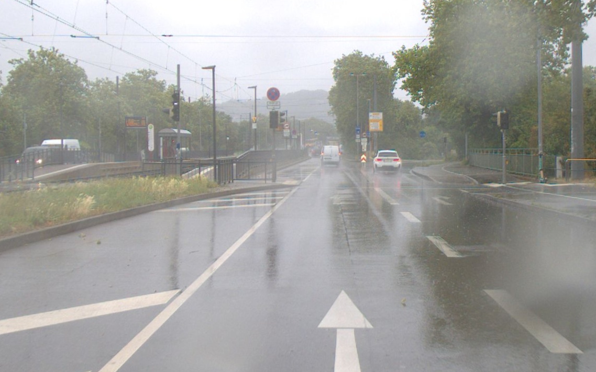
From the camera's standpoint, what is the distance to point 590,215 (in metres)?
18.0

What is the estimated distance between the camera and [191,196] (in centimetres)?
2462

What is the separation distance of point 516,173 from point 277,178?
13691mm

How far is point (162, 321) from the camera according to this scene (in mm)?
7826

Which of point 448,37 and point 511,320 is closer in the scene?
point 511,320

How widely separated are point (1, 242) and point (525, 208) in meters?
14.0

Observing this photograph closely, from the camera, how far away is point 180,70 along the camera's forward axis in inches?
1337

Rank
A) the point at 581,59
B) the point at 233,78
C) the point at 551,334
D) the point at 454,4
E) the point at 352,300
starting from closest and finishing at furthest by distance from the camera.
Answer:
the point at 551,334, the point at 352,300, the point at 581,59, the point at 233,78, the point at 454,4

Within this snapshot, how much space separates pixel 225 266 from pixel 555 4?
10.3 meters

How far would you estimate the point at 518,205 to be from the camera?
23078mm

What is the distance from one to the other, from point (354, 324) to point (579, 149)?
28.0 metres

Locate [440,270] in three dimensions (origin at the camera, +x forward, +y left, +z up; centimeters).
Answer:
(1091, -184, -104)

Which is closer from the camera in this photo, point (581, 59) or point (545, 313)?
point (545, 313)

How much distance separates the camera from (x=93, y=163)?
58.9 m

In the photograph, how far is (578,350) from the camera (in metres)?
6.60

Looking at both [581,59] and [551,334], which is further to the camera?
[581,59]

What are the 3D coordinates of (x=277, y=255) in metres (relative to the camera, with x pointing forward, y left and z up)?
(38.23, 0.91, -2.97)

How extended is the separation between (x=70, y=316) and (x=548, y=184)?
1050 inches

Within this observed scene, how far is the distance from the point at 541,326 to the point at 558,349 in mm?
775

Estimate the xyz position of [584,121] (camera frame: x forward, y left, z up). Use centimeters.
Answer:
(3691, -1282, 275)

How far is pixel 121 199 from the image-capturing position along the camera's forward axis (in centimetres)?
1972

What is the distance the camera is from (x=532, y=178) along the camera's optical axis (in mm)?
37656

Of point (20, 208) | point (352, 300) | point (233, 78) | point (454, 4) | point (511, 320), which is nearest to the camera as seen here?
point (511, 320)
